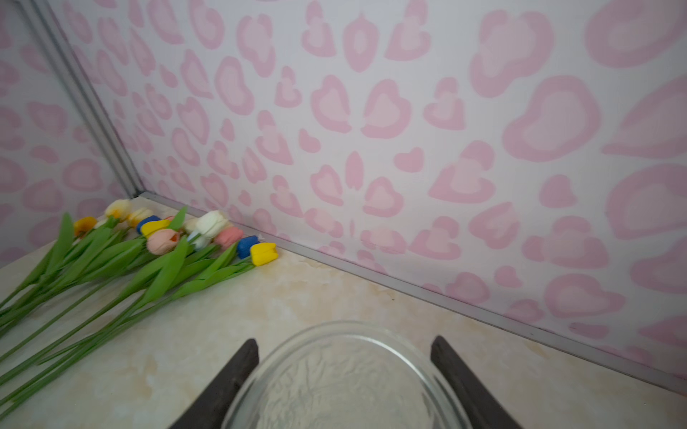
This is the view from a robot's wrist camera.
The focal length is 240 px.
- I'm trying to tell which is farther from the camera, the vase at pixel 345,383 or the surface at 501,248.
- Between the vase at pixel 345,383 and the surface at 501,248, the more distant from the lens is the surface at 501,248.
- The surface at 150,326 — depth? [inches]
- From where the picture was taken, the surface at 150,326 is about 13.0 inches away.
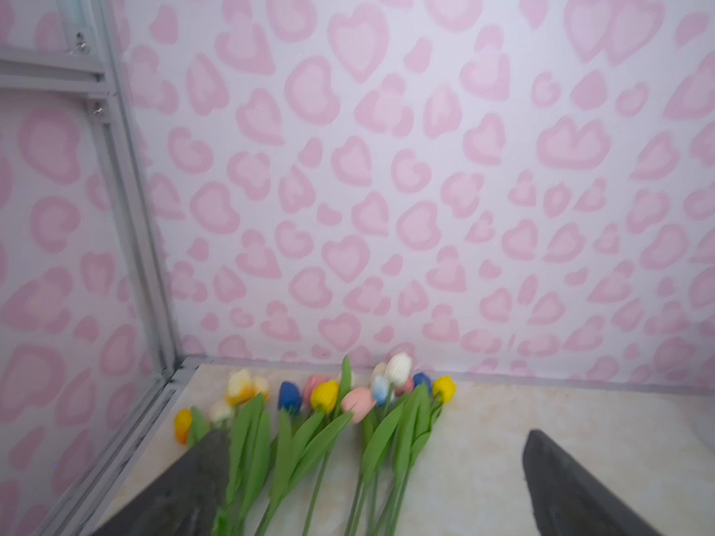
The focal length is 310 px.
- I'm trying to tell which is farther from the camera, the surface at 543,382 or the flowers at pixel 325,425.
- Between the surface at 543,382 and the flowers at pixel 325,425, the more distant from the lens is the surface at 543,382.
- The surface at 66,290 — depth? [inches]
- From where the picture was taken, the surface at 66,290 is about 14.9 inches away.
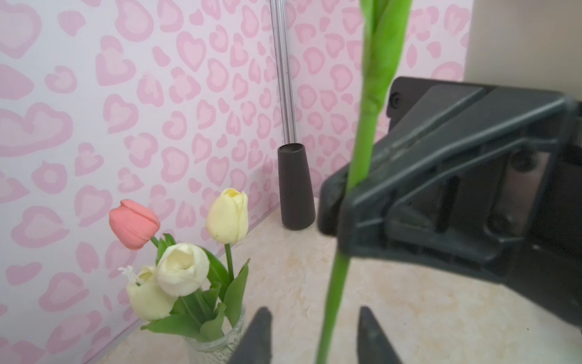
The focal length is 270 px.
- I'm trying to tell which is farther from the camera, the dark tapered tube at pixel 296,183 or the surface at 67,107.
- Between the dark tapered tube at pixel 296,183 and the surface at 67,107, the more distant from the lens is the dark tapered tube at pixel 296,183.
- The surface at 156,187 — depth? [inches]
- From where the picture was taken, the surface at 156,187 is about 23.2 inches away.
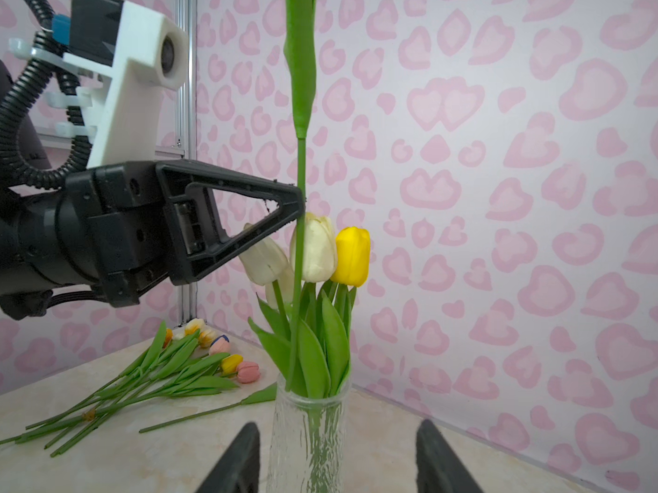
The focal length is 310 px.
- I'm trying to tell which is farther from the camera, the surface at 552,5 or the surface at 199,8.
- Between the surface at 552,5 and the surface at 199,8, the more distant from the lens is the surface at 199,8.
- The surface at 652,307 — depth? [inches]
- From where the picture was taken, the surface at 652,307 is about 15.8 inches away.
